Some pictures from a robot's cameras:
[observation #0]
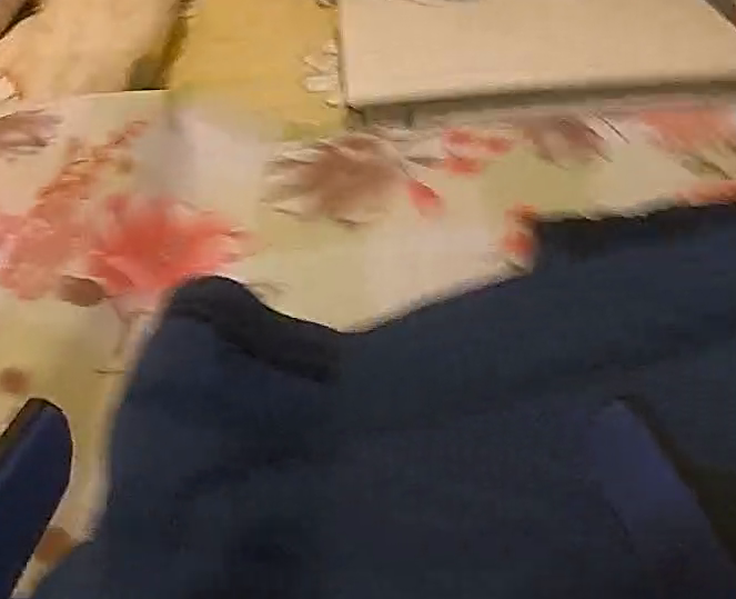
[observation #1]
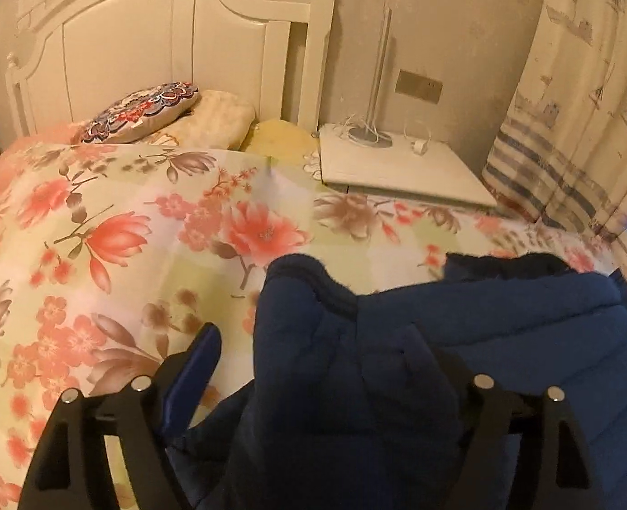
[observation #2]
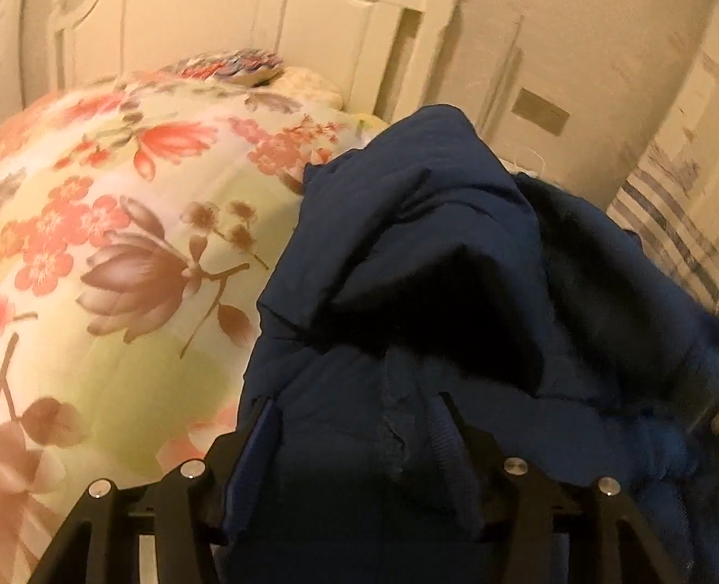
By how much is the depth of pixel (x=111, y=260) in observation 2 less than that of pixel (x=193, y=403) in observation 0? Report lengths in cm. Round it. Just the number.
10

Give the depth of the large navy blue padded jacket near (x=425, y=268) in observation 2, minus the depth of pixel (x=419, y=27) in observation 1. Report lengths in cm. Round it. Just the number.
-54

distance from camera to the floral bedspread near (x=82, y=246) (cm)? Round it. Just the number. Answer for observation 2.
11

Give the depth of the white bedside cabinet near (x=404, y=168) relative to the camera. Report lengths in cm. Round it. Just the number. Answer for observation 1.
73

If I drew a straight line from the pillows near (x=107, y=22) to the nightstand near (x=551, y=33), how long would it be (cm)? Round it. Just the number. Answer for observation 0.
53

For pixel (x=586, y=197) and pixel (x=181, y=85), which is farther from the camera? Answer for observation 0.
pixel (x=181, y=85)

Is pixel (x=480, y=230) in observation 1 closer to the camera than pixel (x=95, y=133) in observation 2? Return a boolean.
false

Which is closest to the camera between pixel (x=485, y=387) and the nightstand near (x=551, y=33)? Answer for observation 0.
pixel (x=485, y=387)

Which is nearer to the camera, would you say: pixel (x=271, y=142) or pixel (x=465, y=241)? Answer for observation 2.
pixel (x=465, y=241)

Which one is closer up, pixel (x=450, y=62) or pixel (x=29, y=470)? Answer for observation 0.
pixel (x=29, y=470)

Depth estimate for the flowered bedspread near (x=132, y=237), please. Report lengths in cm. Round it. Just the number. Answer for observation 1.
17

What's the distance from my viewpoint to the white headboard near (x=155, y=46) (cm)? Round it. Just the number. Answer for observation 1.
63

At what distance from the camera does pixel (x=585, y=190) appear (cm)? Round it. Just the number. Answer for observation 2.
92

